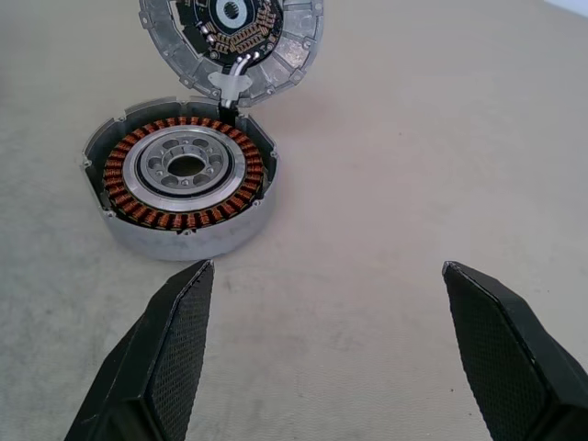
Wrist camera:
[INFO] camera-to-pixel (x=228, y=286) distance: 6.7 inches
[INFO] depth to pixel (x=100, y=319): 6.1 inches
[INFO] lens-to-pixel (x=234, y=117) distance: 8.0 inches
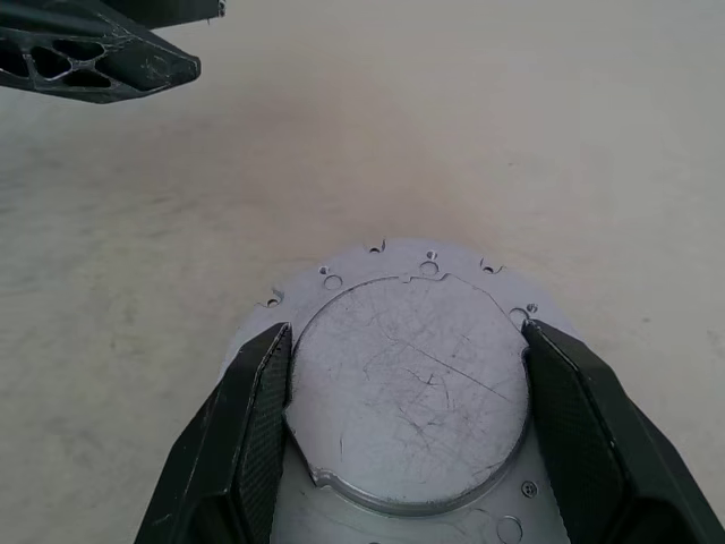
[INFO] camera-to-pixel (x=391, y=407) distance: 3.6 inches
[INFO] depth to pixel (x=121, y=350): 5.9 inches
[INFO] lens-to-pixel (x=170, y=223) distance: 7.0 inches
